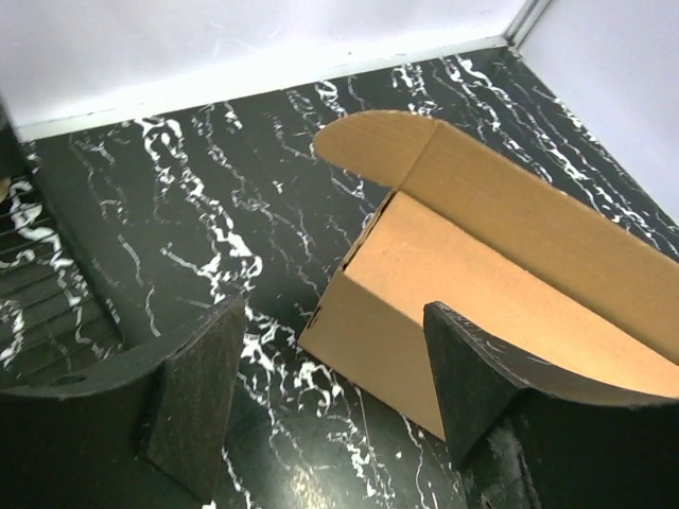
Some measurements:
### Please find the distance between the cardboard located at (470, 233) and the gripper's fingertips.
110 mm

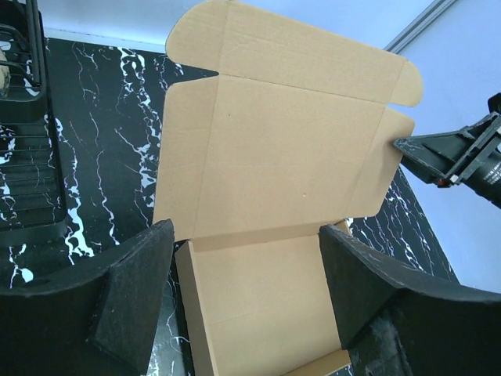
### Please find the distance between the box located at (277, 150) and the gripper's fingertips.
212 mm

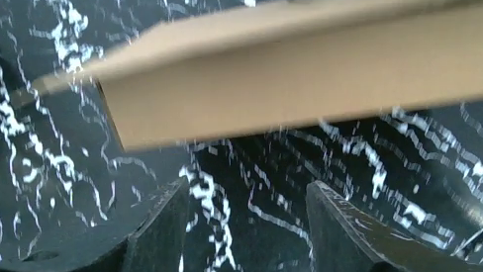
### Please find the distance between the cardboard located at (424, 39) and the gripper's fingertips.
147 mm

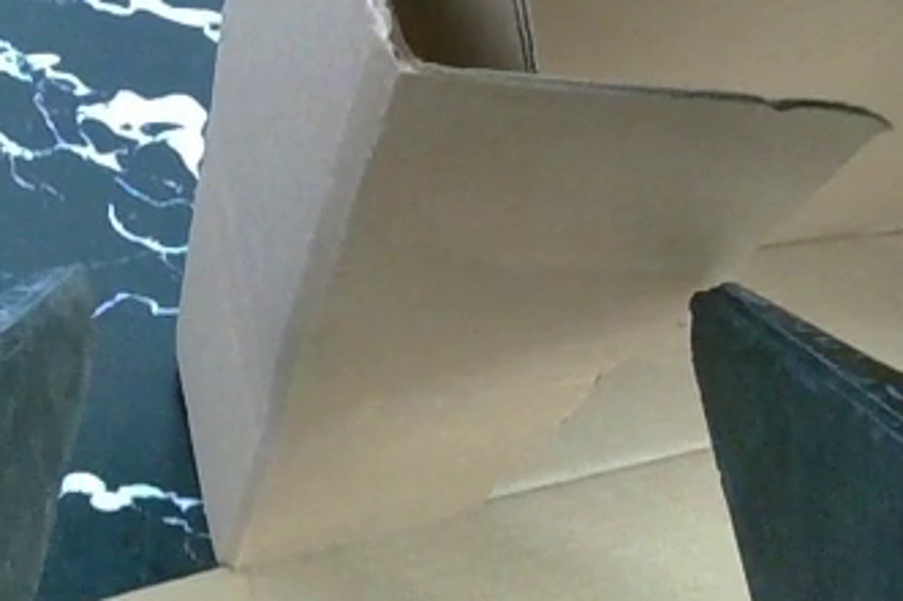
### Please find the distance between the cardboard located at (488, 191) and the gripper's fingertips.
31 mm

